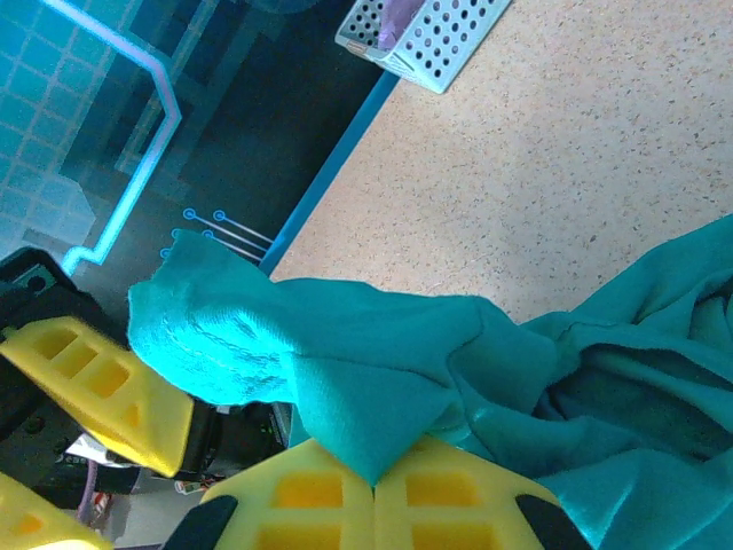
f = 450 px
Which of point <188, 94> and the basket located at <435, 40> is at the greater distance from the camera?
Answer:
Point <188, 94>
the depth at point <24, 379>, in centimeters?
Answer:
16 centimeters
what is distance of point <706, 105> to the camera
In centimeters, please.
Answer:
28 centimeters
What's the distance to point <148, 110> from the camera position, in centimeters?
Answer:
58 centimeters
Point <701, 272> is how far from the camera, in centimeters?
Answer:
22 centimeters
